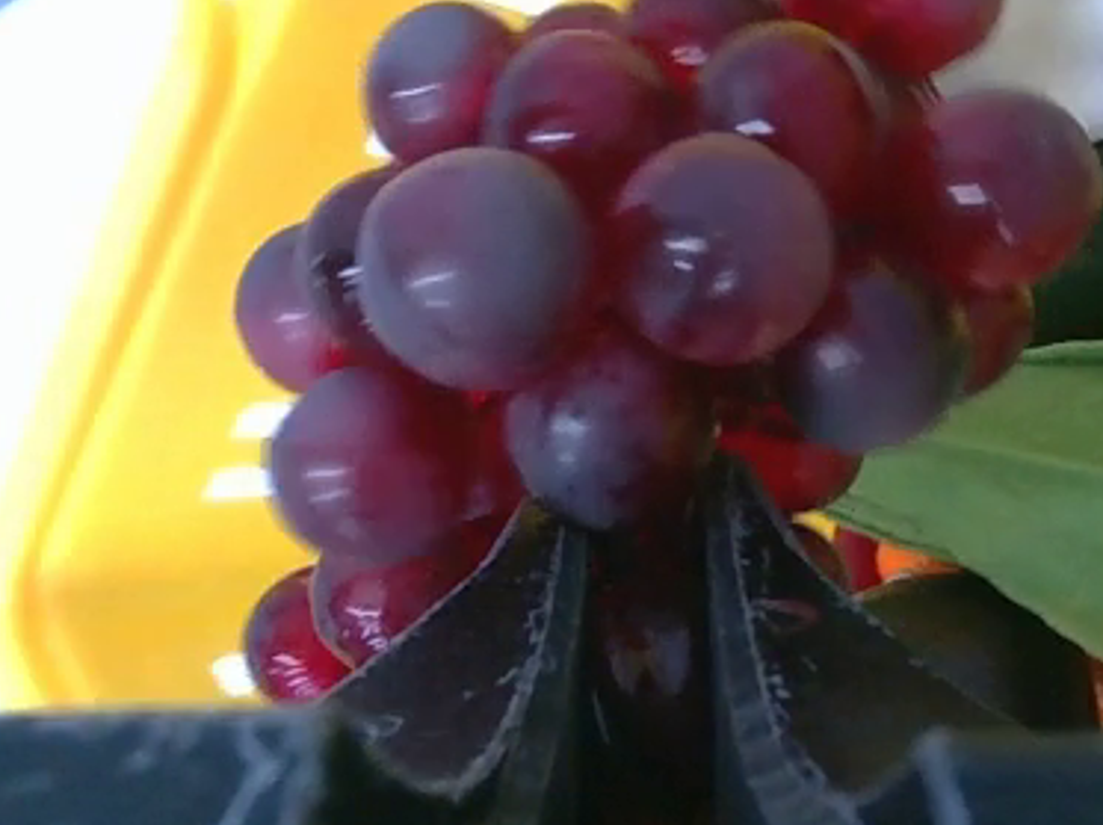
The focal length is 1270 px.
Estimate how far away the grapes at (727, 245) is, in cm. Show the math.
Physical size ≈ 2.1 cm
Opposite edges: (727, 134), (727, 365)
Size in the image = 365 - 134 = 231 px
Depth = focal length × physical size / size in the image = 1270 × 2.1 / 231 = 11.5 cm
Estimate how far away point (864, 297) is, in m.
0.123
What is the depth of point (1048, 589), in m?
0.228
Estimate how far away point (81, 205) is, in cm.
71.8
